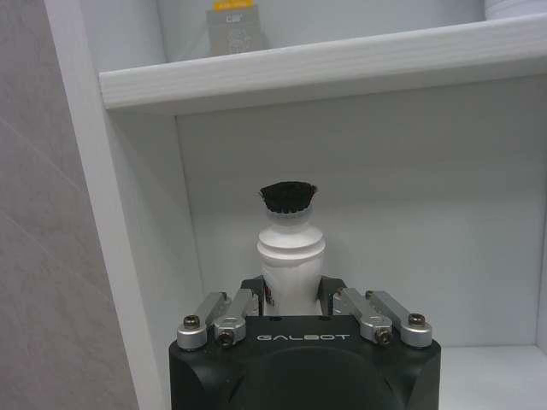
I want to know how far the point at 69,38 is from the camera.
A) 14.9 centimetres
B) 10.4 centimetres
A
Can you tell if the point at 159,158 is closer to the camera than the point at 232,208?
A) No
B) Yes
B
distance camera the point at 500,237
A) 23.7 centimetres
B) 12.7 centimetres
A
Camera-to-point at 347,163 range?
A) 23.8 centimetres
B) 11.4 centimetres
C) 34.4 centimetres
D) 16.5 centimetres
A
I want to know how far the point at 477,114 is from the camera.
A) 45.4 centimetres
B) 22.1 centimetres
B
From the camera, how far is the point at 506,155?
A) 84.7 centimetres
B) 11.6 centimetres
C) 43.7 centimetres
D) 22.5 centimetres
D
